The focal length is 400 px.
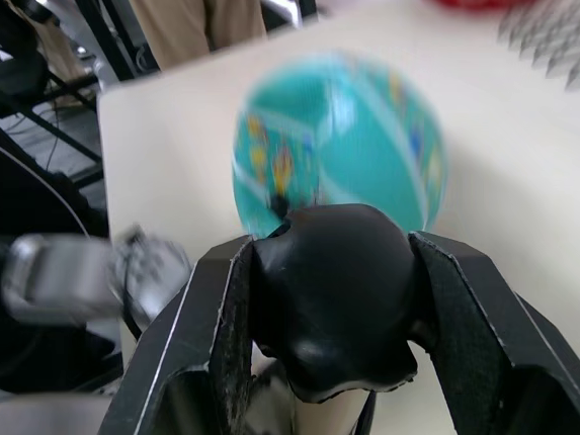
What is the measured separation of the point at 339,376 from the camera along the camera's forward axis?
0.239 ft

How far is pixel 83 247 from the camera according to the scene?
0.975 feet

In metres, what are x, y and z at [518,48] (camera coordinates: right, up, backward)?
(0.313, 0.232, -0.532)

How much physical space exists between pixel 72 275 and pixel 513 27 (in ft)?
2.113

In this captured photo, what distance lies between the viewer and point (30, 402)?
0.402 metres

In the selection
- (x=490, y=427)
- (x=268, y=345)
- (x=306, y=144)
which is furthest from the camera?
(x=306, y=144)

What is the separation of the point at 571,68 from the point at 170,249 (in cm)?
51.7

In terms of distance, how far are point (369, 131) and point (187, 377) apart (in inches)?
8.60

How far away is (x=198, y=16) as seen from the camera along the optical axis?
1.098 m

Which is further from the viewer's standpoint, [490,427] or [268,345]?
[268,345]

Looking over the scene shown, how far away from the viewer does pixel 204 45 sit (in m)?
1.157

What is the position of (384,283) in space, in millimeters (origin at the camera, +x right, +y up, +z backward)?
(19, -13, -78)

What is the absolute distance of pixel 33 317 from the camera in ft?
0.920

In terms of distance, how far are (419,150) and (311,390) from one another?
21.3 centimetres

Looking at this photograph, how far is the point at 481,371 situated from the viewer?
63 millimetres

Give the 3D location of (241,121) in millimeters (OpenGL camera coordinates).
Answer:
(-40, 79, -328)

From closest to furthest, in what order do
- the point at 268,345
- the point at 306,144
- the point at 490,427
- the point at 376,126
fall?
the point at 490,427 < the point at 268,345 < the point at 376,126 < the point at 306,144

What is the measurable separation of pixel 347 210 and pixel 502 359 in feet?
0.150

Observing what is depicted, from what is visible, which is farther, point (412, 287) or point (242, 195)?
point (242, 195)

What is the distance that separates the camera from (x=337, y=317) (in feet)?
0.247

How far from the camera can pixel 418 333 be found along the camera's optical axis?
0.080 meters

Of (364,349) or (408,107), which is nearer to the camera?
(364,349)

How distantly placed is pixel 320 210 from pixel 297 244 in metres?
0.013
